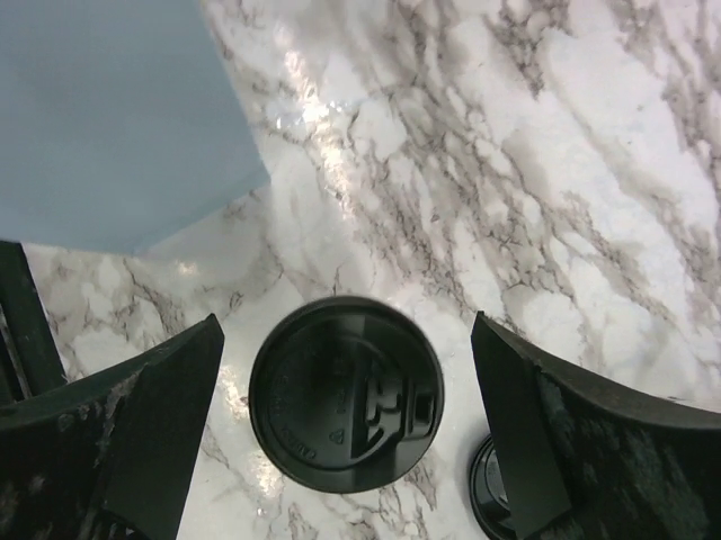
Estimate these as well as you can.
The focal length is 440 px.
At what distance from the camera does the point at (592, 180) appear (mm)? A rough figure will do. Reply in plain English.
Looking through the camera, the point at (592, 180) is about 329 mm away.

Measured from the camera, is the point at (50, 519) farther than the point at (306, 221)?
No.

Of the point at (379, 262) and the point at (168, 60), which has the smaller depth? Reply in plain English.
Between the point at (379, 262) and the point at (168, 60), the one more in the foreground is the point at (168, 60).

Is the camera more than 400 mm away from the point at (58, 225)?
No.

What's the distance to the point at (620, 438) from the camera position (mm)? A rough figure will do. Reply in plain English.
Seen from the camera, the point at (620, 438) lies at a depth of 65 mm.

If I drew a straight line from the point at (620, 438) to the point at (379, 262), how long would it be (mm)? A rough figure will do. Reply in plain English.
In the real scene, the point at (620, 438) and the point at (379, 262) are separated by 253 mm, point to point.

